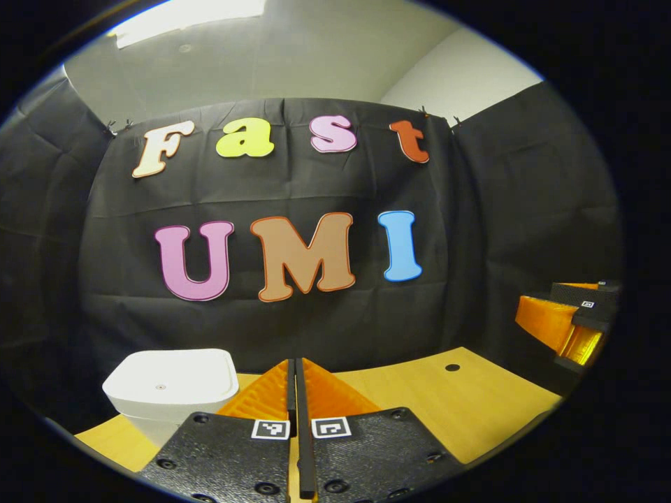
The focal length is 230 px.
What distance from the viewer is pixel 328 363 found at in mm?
706

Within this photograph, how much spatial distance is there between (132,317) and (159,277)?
23.6cm

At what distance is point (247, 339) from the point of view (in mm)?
649

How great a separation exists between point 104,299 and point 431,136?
5.135 ft

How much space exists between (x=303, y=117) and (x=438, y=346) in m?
1.19

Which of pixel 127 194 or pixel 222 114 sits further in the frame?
pixel 222 114

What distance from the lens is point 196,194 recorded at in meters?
0.64

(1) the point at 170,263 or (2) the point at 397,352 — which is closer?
(1) the point at 170,263

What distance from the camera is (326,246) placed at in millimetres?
713

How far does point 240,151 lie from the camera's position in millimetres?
694

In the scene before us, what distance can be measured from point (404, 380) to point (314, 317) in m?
0.39

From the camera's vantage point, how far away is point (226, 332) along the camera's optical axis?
0.63 m

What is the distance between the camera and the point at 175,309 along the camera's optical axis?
0.59m

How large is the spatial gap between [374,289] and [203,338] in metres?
0.63

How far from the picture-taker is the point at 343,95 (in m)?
1.53

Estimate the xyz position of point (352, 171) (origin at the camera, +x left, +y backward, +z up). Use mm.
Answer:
(-70, -736, 319)

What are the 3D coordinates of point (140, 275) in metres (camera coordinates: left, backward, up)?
(0.698, -0.564, -0.102)

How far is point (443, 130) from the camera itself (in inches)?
28.85

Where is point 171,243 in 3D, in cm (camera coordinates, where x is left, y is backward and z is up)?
(55.3, -60.2, 3.4)

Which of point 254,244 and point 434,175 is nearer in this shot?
point 254,244

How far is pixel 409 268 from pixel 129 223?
1.06 metres
